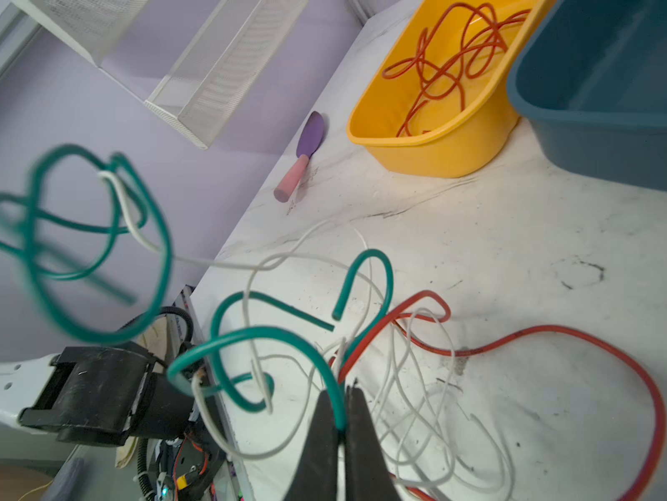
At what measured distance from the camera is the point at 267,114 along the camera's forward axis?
24.28 inches

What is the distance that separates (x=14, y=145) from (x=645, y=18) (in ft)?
2.46

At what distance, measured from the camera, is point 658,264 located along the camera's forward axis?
0.470ft

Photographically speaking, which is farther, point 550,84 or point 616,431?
point 550,84

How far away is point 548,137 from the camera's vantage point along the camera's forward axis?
0.552 feet

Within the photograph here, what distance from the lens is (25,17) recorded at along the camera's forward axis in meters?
0.39

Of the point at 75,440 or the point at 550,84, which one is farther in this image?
the point at 75,440

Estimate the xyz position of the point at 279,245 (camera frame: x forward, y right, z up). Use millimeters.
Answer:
(424, -80, 8)

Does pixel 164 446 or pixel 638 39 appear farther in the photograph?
pixel 164 446

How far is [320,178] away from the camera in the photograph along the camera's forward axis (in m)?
0.43

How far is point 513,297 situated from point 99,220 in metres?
0.64

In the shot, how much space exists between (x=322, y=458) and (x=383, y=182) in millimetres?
294

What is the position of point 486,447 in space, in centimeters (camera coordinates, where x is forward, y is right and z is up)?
(15.8, 8.5, -10.2)

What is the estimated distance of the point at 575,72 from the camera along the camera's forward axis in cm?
20.1

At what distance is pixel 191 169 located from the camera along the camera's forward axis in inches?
22.28

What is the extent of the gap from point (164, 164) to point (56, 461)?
70.4cm

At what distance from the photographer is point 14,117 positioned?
0.42m

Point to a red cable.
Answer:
(550, 328)
